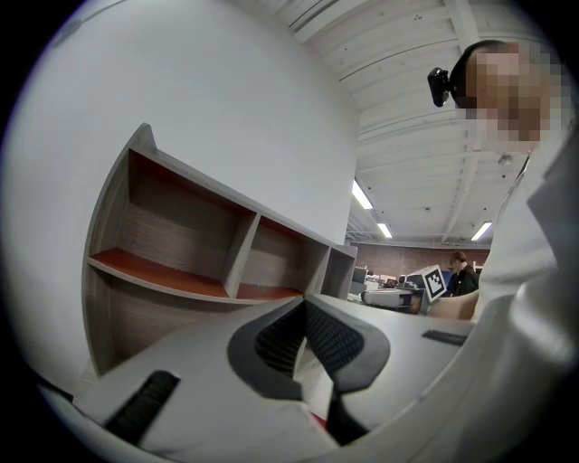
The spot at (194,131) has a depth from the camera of 295 millimeters.
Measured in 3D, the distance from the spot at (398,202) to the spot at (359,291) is 2052 millimeters.
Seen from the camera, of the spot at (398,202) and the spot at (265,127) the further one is the spot at (398,202).
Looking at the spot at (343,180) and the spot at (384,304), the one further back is the spot at (343,180).
